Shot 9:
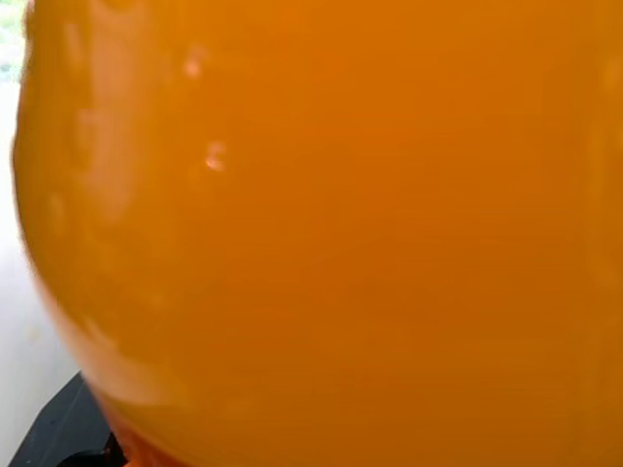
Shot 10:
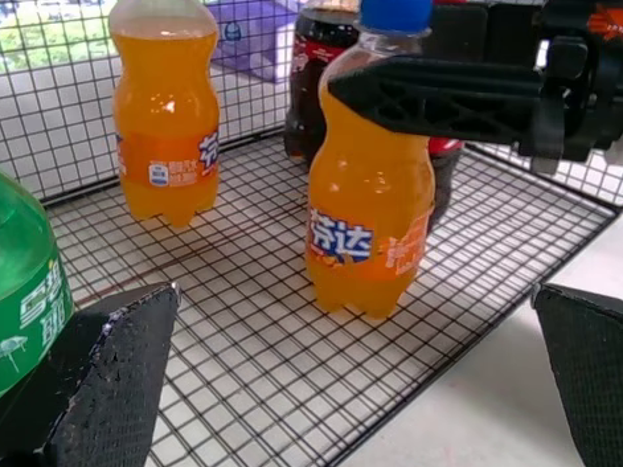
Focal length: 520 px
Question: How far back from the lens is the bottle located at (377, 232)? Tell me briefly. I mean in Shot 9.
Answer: I'd estimate 6.9 cm.

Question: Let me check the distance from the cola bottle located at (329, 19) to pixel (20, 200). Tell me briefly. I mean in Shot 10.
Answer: About 26.0 cm.

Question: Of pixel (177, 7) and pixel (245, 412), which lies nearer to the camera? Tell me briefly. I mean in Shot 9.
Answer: I'd say pixel (245, 412).

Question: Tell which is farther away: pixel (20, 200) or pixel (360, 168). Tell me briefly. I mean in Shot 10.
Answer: That's pixel (360, 168).

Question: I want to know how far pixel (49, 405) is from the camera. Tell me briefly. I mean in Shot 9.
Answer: That's 7.1 cm.

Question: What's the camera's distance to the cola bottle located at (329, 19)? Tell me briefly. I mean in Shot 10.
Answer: Depth: 35.8 cm.

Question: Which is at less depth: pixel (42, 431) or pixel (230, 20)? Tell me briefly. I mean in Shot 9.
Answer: Should be pixel (42, 431).

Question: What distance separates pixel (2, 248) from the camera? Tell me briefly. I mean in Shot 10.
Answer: 14.9 cm.

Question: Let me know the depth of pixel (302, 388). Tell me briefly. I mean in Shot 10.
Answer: The depth is 24.3 cm.

